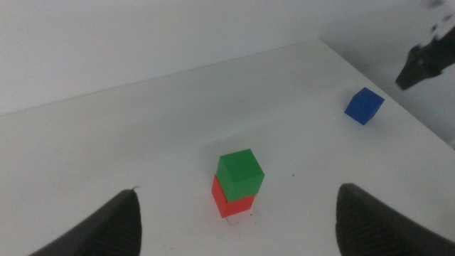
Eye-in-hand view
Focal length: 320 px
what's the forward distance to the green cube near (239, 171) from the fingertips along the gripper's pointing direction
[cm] about 30 cm
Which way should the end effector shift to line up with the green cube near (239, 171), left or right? right
